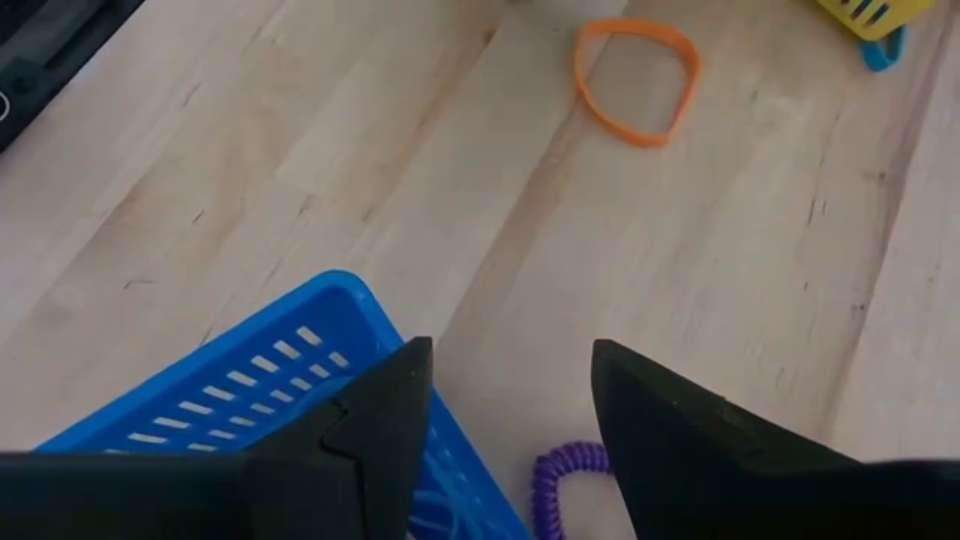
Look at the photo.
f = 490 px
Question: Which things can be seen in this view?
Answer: Blue basket, orange band, purple coil, part of a yellow basket, blue loop, black gripper jaws, black object at the corner

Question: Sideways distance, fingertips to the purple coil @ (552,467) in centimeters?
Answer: Close to 1.5 cm to the right.

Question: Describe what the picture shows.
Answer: A black gripper's two jaws hover over a light wooden surface with baskets and a few colourful bands and loops on it.

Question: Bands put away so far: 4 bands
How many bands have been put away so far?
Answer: 4 bands

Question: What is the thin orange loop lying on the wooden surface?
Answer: An orange rubber or silicone band

